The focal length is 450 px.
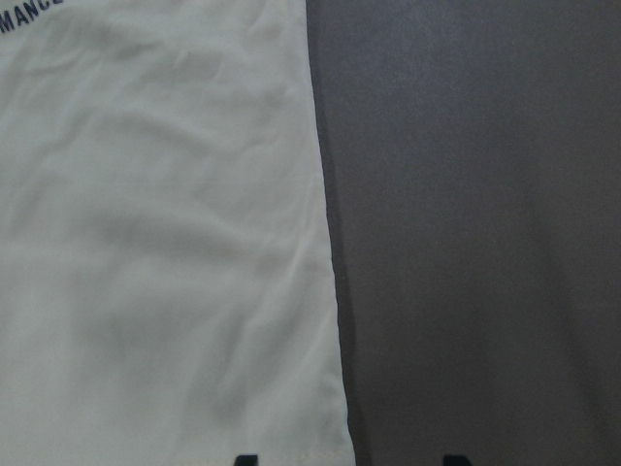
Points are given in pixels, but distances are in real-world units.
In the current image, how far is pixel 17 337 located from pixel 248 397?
10.1cm

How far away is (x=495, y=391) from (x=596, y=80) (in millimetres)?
148

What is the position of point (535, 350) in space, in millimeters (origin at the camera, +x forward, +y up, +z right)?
(177, -47, 88)

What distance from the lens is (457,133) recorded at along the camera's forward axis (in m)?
0.20

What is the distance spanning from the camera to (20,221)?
20.0cm

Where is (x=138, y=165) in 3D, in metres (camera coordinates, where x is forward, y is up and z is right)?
(0.204, 0.030, -0.079)

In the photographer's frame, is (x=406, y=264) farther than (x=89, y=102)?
No

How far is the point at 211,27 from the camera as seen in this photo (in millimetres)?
221

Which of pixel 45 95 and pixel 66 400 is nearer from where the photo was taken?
pixel 66 400

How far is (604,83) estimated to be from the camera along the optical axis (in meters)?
0.20

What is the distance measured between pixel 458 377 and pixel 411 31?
0.522 feet

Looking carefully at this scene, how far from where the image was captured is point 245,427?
172mm

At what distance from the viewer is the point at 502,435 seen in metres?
0.17

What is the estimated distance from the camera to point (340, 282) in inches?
7.40

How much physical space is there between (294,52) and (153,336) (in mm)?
145

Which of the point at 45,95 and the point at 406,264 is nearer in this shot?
the point at 406,264

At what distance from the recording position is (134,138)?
0.21 m

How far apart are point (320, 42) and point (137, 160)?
10.4 cm

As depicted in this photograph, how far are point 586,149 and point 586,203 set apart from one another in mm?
25

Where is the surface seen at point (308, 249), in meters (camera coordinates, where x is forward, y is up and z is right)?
(0.190, -0.008, -0.002)

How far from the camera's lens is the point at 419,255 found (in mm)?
189
